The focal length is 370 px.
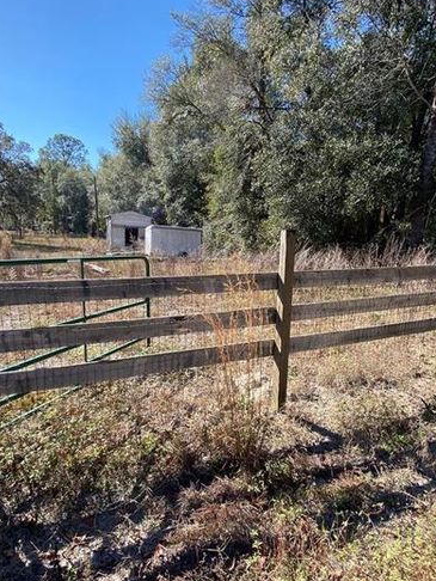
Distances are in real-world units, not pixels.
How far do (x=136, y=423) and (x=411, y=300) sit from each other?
2.86m

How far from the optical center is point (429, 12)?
998 centimetres

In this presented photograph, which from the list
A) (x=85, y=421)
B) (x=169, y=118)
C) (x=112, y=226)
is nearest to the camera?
(x=85, y=421)

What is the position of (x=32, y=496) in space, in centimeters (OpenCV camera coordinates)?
(-109, 121, 217)

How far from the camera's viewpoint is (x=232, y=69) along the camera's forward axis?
46.9 feet

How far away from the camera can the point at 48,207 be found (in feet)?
149

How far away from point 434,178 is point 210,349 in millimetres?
10845

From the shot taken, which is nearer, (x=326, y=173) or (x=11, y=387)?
(x=11, y=387)

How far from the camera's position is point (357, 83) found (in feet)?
33.1

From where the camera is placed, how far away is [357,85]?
1010 centimetres

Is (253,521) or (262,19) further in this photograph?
(262,19)

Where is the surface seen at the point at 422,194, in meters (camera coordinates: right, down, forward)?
(5.68, -2.69, 10.65)

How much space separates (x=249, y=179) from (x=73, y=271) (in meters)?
7.47

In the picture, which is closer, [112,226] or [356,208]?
[356,208]

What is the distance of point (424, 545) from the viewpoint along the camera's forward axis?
169 cm

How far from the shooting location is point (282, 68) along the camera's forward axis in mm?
11258

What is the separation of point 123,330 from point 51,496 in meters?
1.06

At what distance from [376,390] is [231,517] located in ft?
7.31

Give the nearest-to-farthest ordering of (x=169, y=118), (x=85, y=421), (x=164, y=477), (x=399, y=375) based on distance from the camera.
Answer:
1. (x=164, y=477)
2. (x=85, y=421)
3. (x=399, y=375)
4. (x=169, y=118)

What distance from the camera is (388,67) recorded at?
396 inches

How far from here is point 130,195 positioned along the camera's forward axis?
35.2 meters

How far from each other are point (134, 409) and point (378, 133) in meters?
10.4

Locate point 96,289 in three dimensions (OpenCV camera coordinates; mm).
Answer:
(-850, -5, 2567)
